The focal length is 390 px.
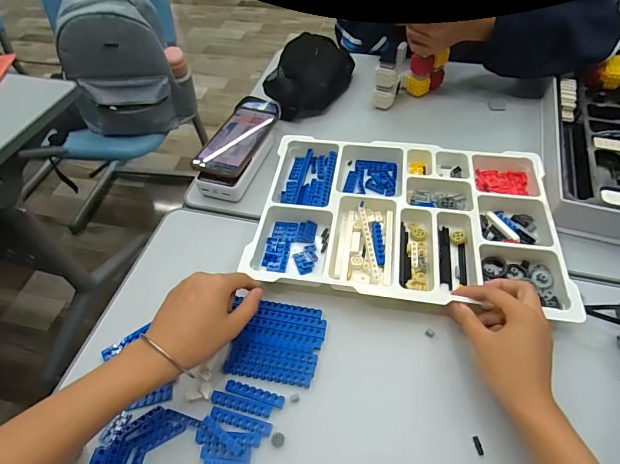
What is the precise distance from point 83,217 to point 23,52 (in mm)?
1225

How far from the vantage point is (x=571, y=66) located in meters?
0.647

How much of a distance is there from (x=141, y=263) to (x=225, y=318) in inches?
7.76

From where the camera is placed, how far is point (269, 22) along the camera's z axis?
85.32 inches

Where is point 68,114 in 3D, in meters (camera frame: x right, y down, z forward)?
(-0.694, -0.337, 1.108)

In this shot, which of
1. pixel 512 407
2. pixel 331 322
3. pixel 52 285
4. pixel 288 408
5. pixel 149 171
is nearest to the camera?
pixel 512 407

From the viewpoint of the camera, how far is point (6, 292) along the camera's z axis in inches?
47.88

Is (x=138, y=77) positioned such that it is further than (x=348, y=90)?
Yes

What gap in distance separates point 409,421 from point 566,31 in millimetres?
650

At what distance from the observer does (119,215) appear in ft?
4.928

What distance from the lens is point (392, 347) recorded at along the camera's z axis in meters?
0.423

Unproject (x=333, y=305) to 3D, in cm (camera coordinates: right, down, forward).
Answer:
(2.7, 8.7, 45.2)

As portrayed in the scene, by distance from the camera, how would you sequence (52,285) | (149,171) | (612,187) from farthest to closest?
1. (149,171)
2. (52,285)
3. (612,187)

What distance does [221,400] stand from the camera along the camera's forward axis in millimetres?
397

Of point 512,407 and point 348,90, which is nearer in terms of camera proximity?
point 512,407

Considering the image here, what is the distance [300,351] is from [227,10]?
246.1 cm

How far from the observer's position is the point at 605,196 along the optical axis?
479mm

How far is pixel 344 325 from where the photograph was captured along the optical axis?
43.9cm

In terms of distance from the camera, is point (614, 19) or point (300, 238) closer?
point (300, 238)

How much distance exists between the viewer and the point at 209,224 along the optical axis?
57.1 cm

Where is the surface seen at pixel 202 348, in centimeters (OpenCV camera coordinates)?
(-10.1, 10.9, 36.2)

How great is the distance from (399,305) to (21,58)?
7.683 feet

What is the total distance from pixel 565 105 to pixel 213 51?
1.878 metres
